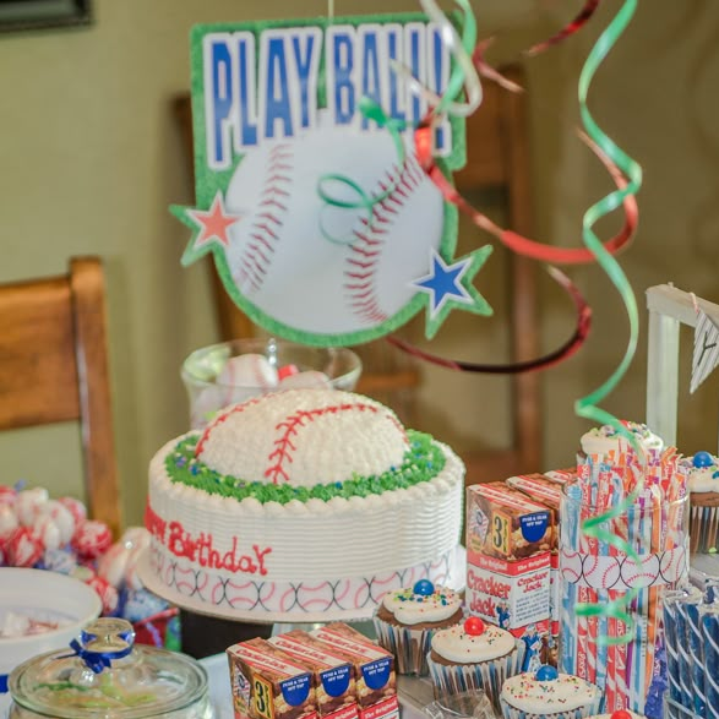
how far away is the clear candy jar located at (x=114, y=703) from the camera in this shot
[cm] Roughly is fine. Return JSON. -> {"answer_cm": 186}
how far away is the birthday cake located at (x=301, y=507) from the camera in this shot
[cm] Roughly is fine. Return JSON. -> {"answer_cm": 188}
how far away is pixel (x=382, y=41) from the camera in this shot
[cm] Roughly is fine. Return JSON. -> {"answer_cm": 182}
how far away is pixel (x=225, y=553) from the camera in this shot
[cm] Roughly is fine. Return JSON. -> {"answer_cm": 191}
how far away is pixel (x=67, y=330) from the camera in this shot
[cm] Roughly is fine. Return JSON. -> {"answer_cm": 240}
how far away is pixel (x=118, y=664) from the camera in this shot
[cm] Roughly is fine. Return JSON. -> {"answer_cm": 189}
